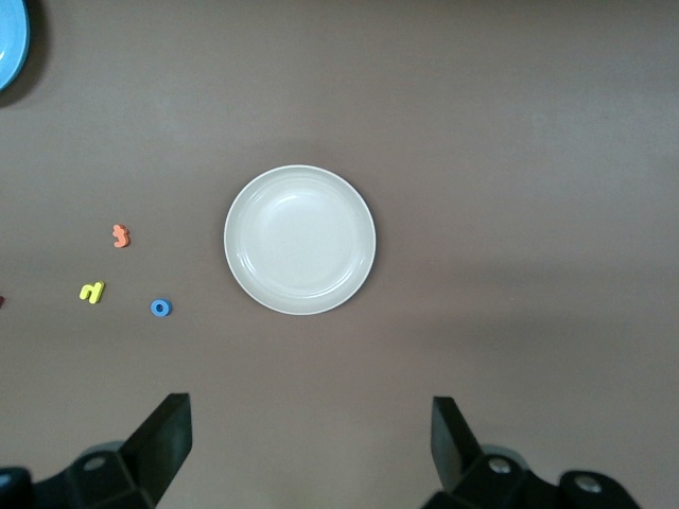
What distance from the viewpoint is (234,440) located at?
621 millimetres

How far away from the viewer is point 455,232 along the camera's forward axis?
555 mm

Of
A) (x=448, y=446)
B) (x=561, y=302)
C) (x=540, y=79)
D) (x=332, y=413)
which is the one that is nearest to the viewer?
(x=448, y=446)

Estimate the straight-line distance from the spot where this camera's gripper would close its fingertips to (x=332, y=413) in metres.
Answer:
0.477

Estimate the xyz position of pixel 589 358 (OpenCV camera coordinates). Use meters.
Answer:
(0.354, 0.148, 0.584)

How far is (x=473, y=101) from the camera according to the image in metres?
0.523

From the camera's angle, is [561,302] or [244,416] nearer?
[561,302]

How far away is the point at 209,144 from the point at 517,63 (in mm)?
407

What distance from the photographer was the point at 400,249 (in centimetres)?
56.0

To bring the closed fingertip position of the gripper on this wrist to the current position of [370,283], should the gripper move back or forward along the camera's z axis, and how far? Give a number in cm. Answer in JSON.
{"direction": "forward", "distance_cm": 40.6}

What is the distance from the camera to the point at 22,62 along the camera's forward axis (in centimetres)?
51.0

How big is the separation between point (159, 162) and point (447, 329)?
1.490 feet

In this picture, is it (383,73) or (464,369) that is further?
(464,369)

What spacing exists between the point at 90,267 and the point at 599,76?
72.5 centimetres

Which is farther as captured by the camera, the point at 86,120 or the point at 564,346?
the point at 564,346

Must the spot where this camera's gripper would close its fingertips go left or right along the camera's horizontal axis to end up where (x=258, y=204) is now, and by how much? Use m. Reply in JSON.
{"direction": "left", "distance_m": 0.100}

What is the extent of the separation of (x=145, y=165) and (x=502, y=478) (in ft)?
1.857

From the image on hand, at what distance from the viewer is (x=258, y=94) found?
1.723 feet

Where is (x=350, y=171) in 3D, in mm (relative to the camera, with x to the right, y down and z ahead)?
(11, -112, 541)

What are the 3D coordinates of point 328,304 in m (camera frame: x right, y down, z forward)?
(-0.019, 0.066, 0.557)

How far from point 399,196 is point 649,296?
14.87 inches

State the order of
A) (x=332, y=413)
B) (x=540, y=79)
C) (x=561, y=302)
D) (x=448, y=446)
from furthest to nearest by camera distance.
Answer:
(x=332, y=413), (x=561, y=302), (x=540, y=79), (x=448, y=446)

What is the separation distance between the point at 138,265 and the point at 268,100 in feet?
0.952

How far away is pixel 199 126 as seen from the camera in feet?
1.752

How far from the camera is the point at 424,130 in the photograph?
531 mm

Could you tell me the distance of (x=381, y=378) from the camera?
596mm

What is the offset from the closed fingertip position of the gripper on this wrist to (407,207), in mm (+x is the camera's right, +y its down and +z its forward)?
(99, -125, 385)
